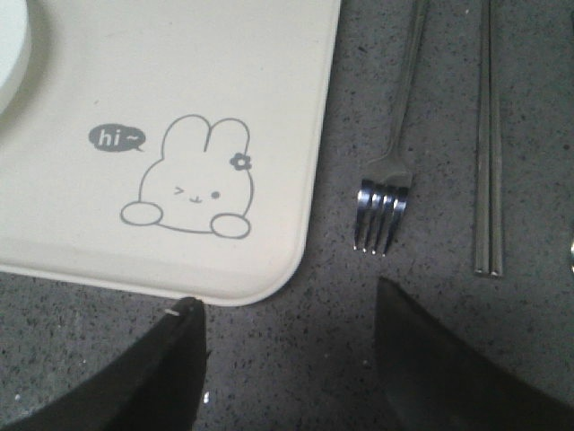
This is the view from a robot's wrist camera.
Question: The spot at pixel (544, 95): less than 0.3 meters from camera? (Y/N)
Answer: Y

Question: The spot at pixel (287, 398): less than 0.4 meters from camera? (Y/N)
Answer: Y

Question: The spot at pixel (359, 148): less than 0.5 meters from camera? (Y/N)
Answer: Y

